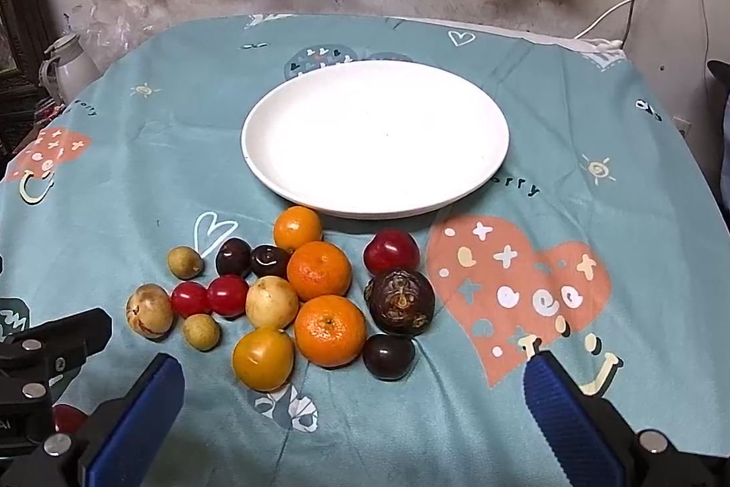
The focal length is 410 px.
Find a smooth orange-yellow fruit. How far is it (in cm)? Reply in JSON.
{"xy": [261, 357], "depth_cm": 23.5}
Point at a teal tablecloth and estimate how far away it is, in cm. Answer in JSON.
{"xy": [165, 179], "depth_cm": 38.9}
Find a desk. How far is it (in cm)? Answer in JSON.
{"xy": [427, 470], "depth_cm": 21.0}
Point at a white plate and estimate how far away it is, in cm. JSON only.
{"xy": [374, 138], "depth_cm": 40.4}
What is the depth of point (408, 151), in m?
0.387
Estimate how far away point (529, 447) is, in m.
0.210
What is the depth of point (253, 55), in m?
0.551
